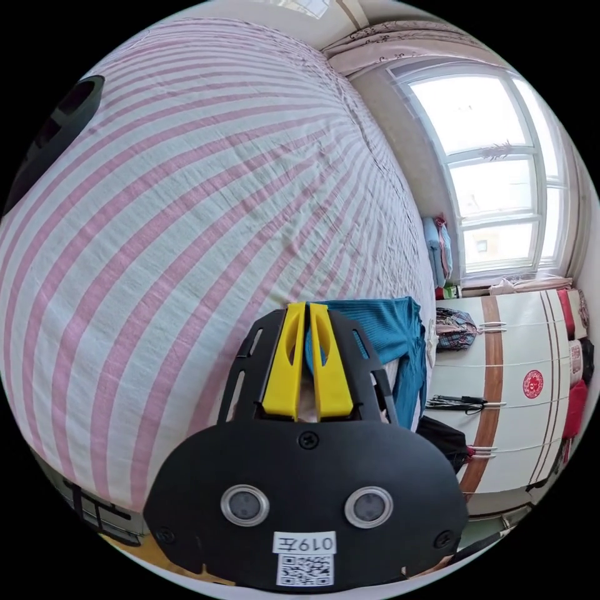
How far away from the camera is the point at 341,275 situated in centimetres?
36.0

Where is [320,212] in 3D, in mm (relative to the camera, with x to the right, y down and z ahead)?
(38, -185, 326)

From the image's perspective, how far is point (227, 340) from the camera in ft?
0.603

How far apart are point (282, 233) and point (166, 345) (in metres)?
0.213

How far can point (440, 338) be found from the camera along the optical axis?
85.07 inches

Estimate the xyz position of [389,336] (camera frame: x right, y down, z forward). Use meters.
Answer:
(0.299, 0.110, 0.557)

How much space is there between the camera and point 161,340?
0.131 m

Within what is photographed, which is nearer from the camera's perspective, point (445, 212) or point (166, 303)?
point (166, 303)

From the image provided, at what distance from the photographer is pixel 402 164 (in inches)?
59.86

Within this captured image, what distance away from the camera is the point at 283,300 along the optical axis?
0.820ft

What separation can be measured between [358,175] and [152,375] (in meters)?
0.720

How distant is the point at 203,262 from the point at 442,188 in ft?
9.206

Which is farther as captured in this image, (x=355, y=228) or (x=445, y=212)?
(x=445, y=212)

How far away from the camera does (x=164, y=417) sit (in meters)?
0.118

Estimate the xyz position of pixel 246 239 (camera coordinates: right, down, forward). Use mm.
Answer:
(-71, -83, 208)

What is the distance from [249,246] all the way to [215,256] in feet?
0.162

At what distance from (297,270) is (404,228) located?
3.365 feet

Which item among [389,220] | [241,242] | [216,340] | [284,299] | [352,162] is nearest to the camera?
[216,340]

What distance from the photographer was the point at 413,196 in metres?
1.797

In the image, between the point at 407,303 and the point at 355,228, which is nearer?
the point at 355,228

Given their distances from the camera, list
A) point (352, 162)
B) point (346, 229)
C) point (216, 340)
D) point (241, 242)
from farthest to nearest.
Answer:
point (352, 162) → point (346, 229) → point (241, 242) → point (216, 340)

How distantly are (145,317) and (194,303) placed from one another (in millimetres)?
52

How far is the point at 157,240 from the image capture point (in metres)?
0.130
